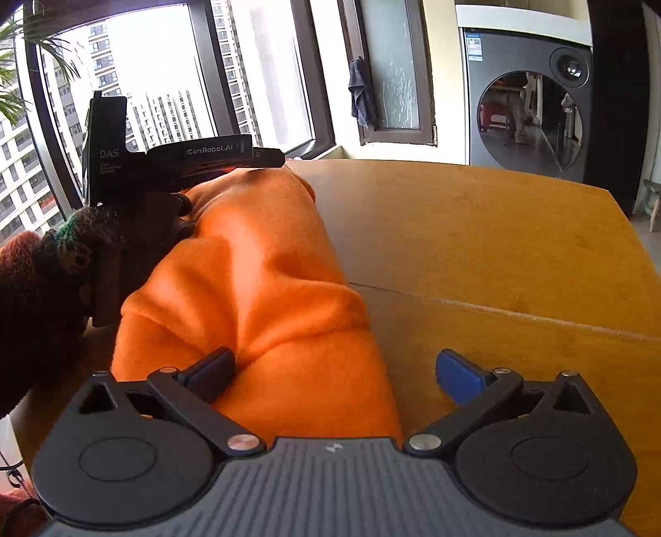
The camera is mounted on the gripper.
Prompt: Guess how far point (102,266) is from the lens.
Response: Roughly 0.183 m.

Prompt: I'm trying to tell which is farther from the camera, point (186,154) or point (296,63).
Response: The farther one is point (296,63).

Prompt: depth from camera for point (114,132)
Response: 0.159 m.

Prompt: How far away from the viewer does point (390,65) sit?
Response: 1.310 m or so.

Prompt: Point (119,166) — depth?
Response: Looks like 0.169 m.

